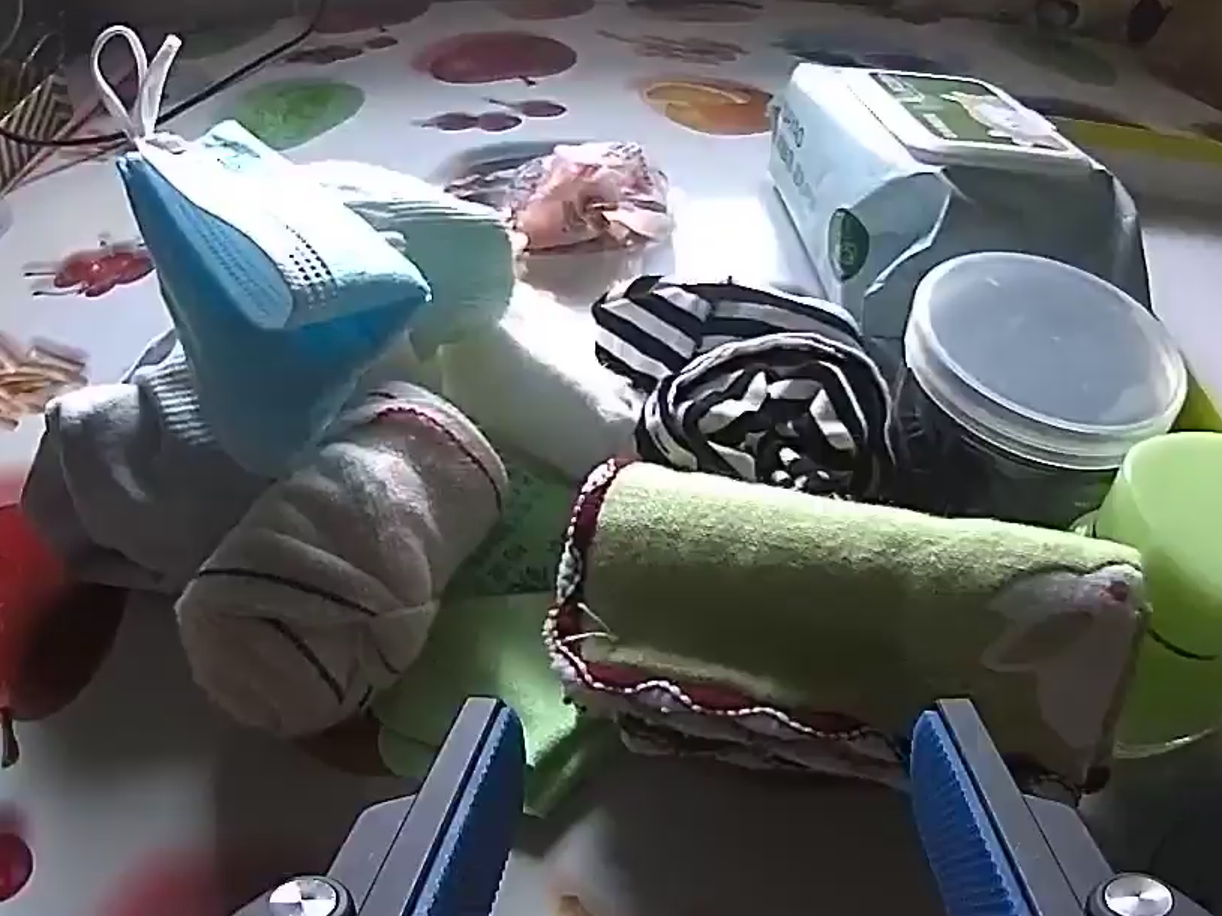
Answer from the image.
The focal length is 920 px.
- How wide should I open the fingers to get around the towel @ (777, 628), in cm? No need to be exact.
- 5 centimeters.
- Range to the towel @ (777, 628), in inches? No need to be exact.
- 7 inches.
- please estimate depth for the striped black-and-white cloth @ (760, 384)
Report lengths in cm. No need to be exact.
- 22 centimeters.
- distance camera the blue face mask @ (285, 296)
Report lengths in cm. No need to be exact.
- 15 centimeters.
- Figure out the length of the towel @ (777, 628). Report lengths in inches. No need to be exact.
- 4 inches.
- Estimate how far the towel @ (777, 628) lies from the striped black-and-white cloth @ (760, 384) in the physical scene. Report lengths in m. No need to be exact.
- 0.07 meters.
